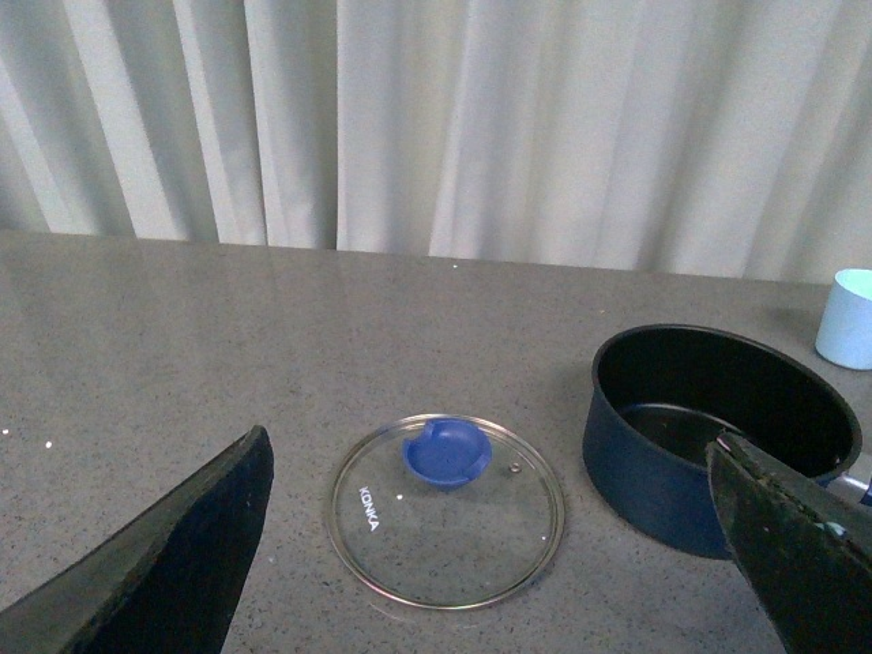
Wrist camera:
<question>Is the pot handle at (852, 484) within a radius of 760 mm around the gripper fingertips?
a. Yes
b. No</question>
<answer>a. Yes</answer>
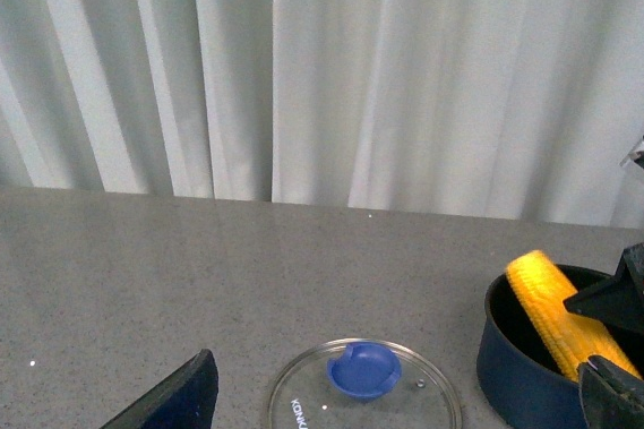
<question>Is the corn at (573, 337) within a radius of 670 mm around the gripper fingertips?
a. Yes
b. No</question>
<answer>a. Yes</answer>
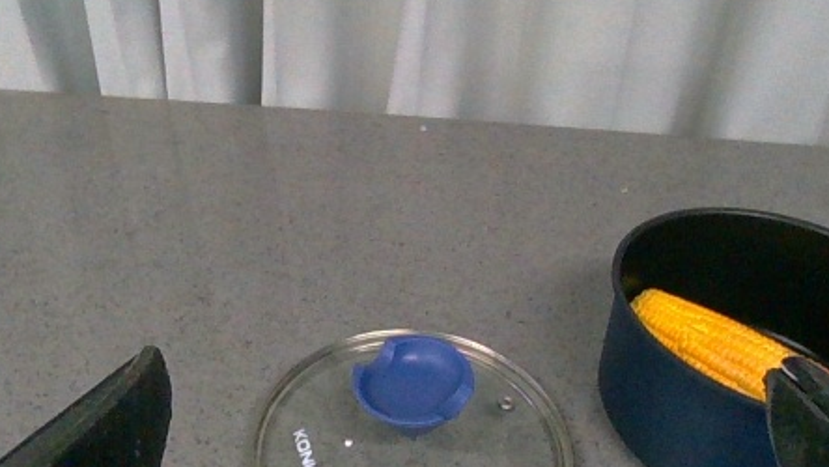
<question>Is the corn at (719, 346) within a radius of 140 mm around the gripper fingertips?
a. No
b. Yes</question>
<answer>a. No</answer>
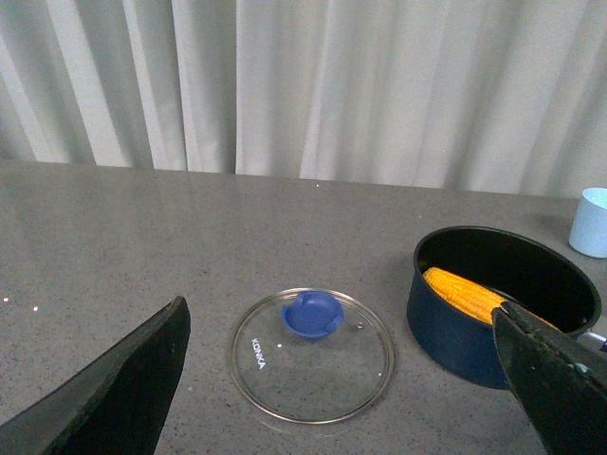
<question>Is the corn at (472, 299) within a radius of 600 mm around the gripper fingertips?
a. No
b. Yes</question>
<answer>b. Yes</answer>
